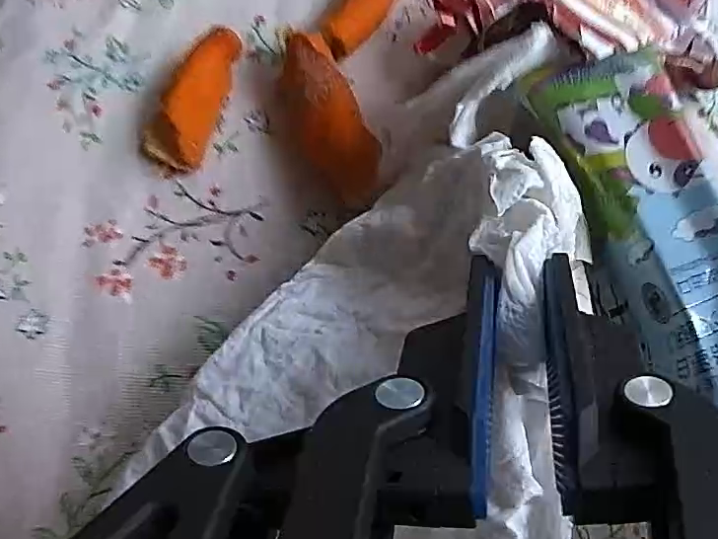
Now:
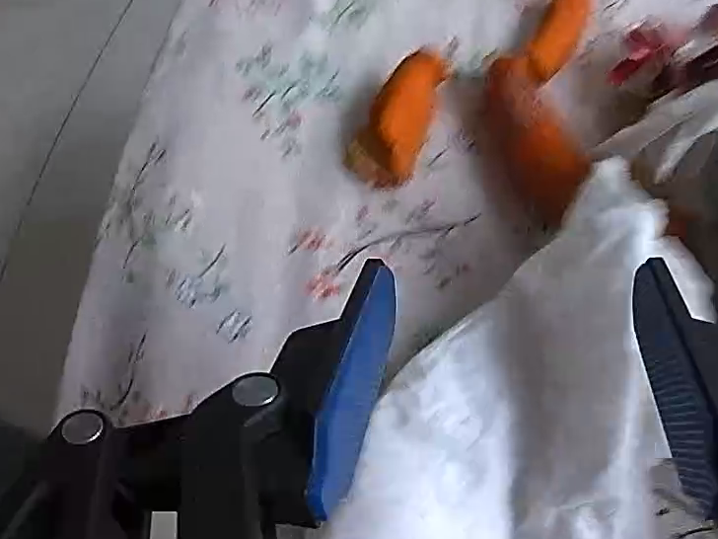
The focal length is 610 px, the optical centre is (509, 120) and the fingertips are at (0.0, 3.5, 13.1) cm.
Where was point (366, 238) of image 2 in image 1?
[155, 229]
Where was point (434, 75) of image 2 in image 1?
[228, 55]
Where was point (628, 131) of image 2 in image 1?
[413, 102]
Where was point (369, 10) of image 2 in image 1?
out of view
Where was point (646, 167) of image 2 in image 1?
[443, 138]
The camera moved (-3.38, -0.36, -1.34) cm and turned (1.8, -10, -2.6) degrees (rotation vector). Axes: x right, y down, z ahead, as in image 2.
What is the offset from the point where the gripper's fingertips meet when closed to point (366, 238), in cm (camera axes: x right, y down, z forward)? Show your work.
Match in image 1: (155, 229)
Lens distortion: too large to triangulate
Depth by eye ≈ 18.8 cm
Right of the camera ≈ -4.6 cm
Down from the camera ≈ 3.7 cm
From the fingertips = (right, down, depth) - fingertips = (-4.6, 3.7, 18.8) - (0.0, 3.5, 13.1) = (-4.6, 0.2, 5.7) cm
Is that point where the fingertips would close? no
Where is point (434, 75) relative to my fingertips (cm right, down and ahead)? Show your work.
Match in image 1: (228, 55)
Lens distortion: too large to triangulate
Depth by eye ≈ 21.8 cm
Right of the camera = (x - centre x) × depth / focal length = (434 - 509) × 21.8 / 610 = -2.7 cm
Down from the camera = (y - centre y) × depth / focal length = (75 - 120) × 21.8 / 610 = -1.6 cm
From the fingertips = (right, down, depth) - fingertips = (-2.7, -1.6, 21.8) - (0.0, 3.5, 13.1) = (-2.7, -5.1, 8.7) cm
Is that point where the fingertips would close? no
